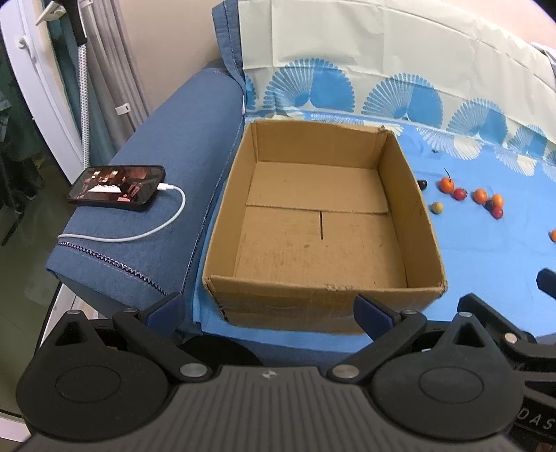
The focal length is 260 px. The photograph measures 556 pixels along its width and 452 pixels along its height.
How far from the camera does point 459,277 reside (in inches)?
14.67

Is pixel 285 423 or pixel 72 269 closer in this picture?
pixel 285 423

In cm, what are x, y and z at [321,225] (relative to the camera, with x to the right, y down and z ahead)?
(8.6, -1.3, 43.5)

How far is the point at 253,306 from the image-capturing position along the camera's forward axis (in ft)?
0.988

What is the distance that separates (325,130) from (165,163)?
0.974 feet

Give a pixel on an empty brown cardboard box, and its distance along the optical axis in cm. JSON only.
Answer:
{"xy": [408, 195], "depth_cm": 36.5}

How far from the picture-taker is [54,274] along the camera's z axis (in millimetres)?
254

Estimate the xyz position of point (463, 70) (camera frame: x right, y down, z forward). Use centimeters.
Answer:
(58.5, -49.1, 50.0)

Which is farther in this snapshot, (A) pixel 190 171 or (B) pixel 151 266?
(A) pixel 190 171

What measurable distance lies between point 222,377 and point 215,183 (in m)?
0.449

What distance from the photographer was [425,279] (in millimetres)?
293

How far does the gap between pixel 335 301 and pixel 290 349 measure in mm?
123

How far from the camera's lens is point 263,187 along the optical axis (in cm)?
48.8

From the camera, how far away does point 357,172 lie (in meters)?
0.509

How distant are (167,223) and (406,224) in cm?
34.7

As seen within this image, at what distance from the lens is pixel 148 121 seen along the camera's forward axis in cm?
45.4

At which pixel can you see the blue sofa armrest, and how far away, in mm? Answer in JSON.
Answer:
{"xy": [167, 139], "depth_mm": 408}

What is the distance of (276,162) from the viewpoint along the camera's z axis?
53.3 cm

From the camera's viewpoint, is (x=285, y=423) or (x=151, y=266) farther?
(x=151, y=266)

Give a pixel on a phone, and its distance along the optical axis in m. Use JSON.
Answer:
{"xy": [116, 188], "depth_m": 0.308}

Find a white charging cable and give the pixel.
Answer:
(139,235)
